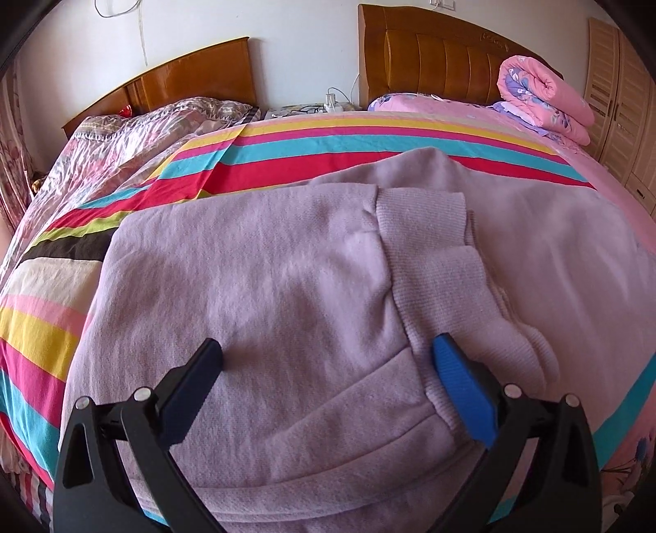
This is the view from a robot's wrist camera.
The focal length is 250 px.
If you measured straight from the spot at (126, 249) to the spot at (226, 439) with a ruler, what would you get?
About 14.9cm
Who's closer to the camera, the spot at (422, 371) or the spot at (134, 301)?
The spot at (422, 371)
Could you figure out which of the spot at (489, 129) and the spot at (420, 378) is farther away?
The spot at (489, 129)
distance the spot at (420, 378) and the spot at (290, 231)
About 10.5cm
